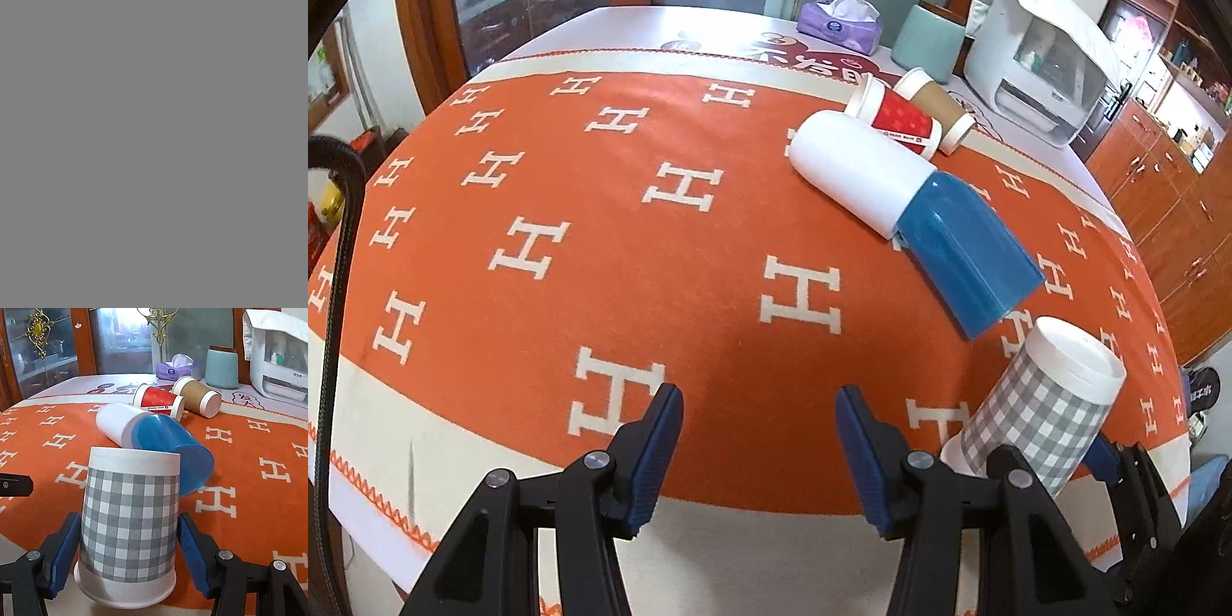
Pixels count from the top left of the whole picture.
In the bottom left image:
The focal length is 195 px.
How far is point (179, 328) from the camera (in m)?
0.611
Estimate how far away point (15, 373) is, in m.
1.039
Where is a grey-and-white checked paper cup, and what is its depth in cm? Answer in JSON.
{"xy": [129, 525], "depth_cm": 8.8}
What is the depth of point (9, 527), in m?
0.187
